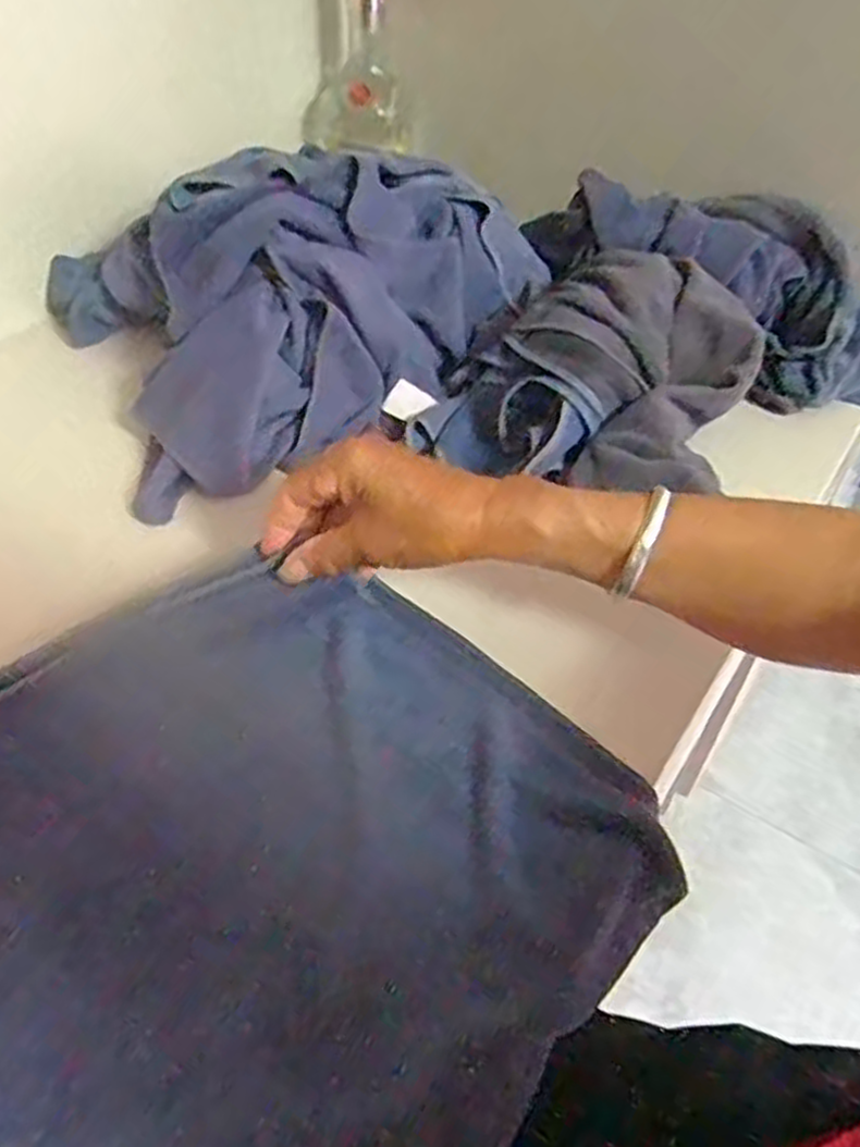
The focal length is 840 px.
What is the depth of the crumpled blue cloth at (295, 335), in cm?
60.4
